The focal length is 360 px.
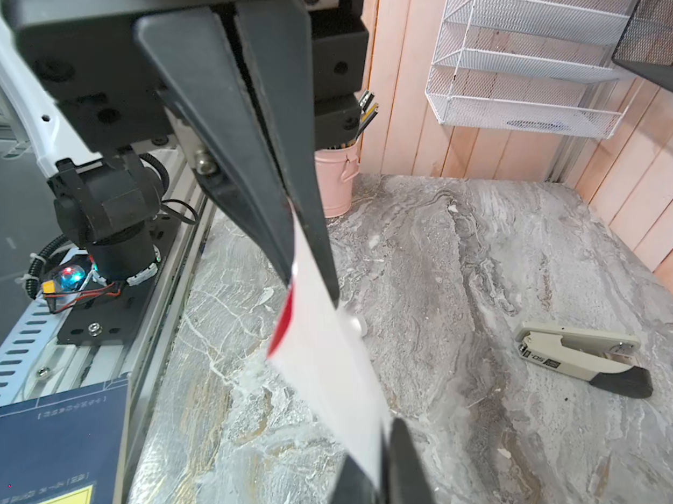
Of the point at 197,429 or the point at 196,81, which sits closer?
the point at 196,81

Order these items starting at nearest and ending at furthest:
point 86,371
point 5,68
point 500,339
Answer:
point 5,68 < point 86,371 < point 500,339

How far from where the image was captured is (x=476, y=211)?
2.053ft

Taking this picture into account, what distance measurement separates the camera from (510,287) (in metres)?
0.498

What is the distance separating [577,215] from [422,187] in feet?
1.009

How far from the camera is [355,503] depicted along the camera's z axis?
6.9 cm

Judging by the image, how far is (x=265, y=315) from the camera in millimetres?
444

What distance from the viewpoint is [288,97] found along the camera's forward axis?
9.8cm

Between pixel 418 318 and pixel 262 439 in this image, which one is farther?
pixel 418 318

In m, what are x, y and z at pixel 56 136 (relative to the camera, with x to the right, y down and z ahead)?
(-0.245, -0.097, 0.349)

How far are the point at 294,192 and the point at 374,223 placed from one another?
0.492 m

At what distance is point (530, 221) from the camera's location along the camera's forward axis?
62.1 centimetres

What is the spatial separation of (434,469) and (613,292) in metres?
0.394

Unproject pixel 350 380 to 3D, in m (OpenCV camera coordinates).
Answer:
(0.003, 0.026, 0.079)

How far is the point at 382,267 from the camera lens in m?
0.511

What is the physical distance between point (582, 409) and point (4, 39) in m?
0.637

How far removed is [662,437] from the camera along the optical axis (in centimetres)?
35.6

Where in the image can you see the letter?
(330, 359)
